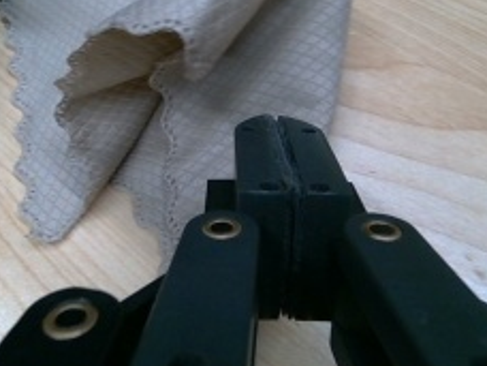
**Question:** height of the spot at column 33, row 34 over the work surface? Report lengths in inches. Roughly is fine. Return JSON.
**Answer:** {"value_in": 0}

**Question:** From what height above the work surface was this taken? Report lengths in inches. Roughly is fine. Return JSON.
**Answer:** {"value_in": 5}

